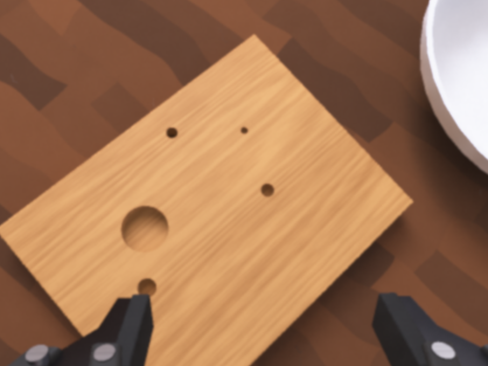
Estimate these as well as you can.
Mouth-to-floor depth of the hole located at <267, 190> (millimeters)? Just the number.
6

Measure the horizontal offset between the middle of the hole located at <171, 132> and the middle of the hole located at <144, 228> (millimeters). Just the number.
55

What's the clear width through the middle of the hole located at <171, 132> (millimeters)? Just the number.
7

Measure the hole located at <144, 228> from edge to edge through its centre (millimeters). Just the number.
24

